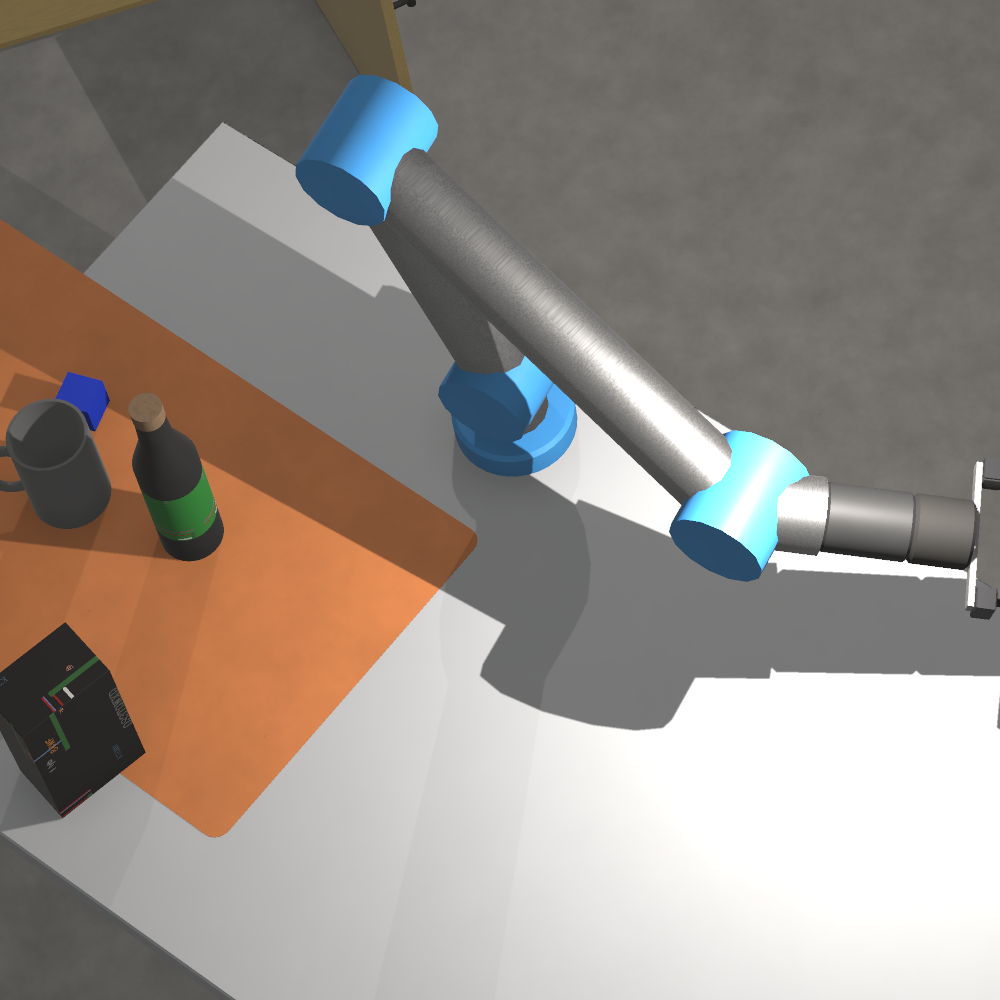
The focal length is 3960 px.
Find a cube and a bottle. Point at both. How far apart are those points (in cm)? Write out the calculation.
Cube: at (85, 397), depth ~ 372.3 cm
Bottle: at (173, 483), depth ~ 354.3 cm
Difference in the image plane ~ 12.7 cm
Depth difference = 372.3 - 354.3 = 18.0 cm
Total distance = sqrt(difference in the image plane**2 + depth difference**2) = sqrt(12.7**2 + 18.0**2) = 22.0 cm
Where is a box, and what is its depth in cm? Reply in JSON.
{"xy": [65, 720], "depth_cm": 343.5}
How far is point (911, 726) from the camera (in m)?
3.502
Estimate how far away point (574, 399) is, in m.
3.364
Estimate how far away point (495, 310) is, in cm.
335.4
